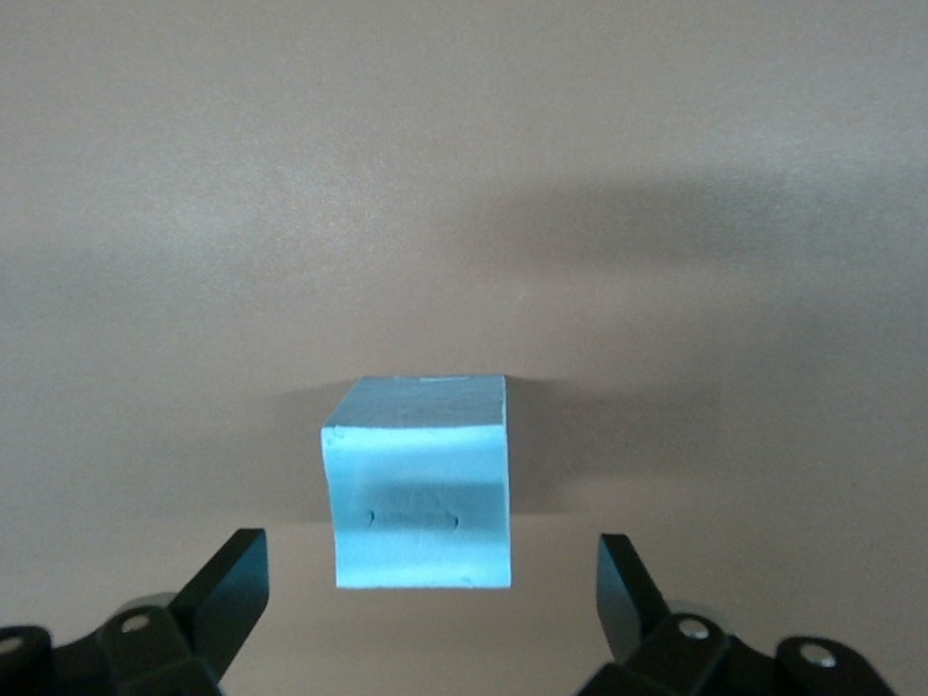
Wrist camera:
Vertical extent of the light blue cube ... 5.7 cm.
